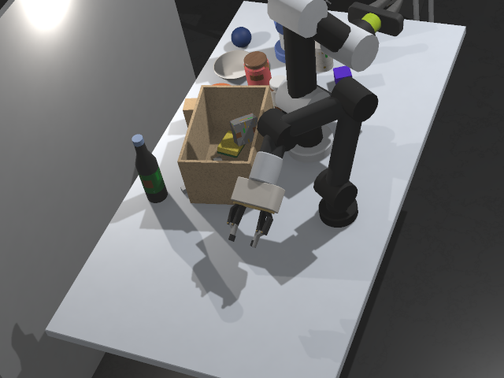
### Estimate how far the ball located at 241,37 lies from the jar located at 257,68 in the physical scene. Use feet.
Roughly 0.9 feet

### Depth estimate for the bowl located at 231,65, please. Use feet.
Roughly 9.7 feet

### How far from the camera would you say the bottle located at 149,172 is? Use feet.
Roughly 8.3 feet

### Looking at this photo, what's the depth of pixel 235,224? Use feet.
Roughly 7.7 feet

